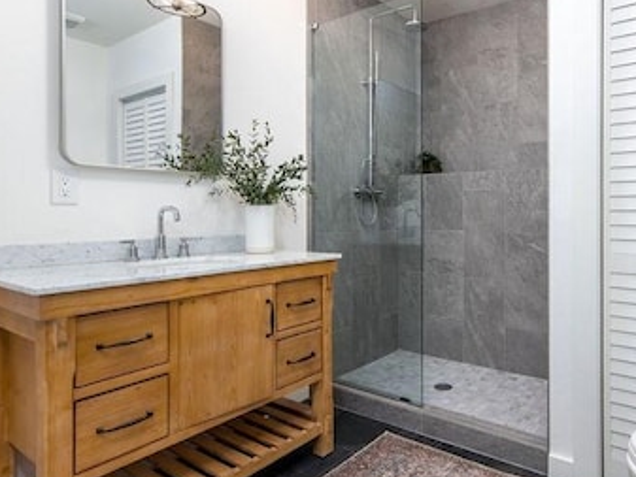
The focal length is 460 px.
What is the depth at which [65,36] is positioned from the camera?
1.72 m

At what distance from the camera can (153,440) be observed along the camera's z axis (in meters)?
1.51

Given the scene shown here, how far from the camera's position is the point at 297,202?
8.38ft

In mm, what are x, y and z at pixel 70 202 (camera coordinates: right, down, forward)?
(-811, -133, 1794)

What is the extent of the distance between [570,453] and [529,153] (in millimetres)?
1724

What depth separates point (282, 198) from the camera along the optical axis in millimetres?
2340

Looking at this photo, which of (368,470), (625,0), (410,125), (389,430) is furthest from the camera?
(410,125)

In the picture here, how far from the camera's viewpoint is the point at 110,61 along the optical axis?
72.1 inches

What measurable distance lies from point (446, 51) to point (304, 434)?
2574 mm

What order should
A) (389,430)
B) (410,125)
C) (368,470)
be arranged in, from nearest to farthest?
(368,470), (389,430), (410,125)

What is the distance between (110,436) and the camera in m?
1.42

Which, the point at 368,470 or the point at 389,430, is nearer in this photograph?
the point at 368,470

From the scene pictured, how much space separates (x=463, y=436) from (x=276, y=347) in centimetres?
90

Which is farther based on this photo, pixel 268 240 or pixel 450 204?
pixel 450 204

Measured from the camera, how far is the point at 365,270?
8.98 ft

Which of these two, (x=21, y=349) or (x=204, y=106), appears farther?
(x=204, y=106)

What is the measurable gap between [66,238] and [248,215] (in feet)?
2.21

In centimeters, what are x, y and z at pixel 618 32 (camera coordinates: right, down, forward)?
(109, -75, 142)

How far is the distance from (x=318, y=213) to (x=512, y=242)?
1.17 m

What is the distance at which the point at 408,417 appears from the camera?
85.1 inches

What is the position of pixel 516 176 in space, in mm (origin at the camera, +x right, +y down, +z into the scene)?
(1207, -376, 2547)

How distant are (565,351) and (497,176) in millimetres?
1335

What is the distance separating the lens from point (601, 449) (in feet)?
5.01
